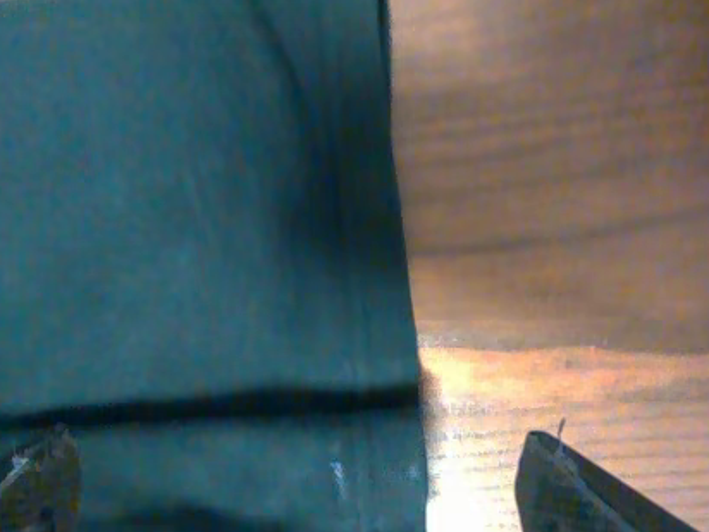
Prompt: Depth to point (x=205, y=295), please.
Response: about 6.9 in

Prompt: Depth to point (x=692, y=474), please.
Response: about 6.5 in

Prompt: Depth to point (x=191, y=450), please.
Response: about 6.8 in

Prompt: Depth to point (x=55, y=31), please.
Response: about 7.3 in

